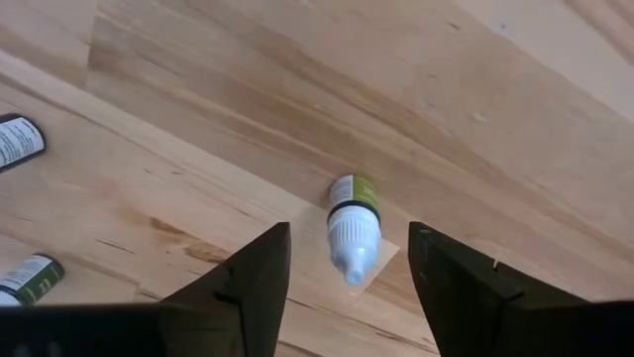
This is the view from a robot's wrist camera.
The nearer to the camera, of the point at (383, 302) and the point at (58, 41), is the point at (58, 41).
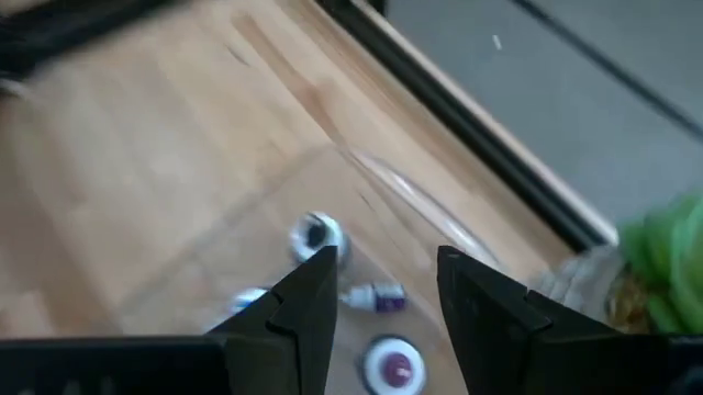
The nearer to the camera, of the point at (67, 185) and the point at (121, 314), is the point at (121, 314).
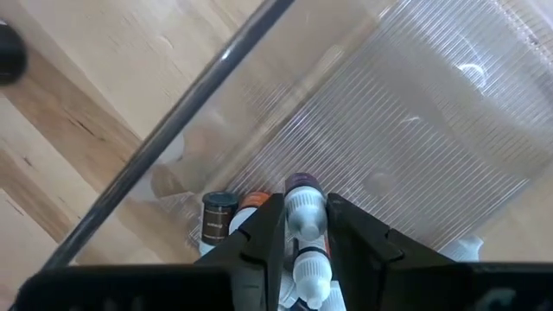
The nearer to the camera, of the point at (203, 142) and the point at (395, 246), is the point at (395, 246).
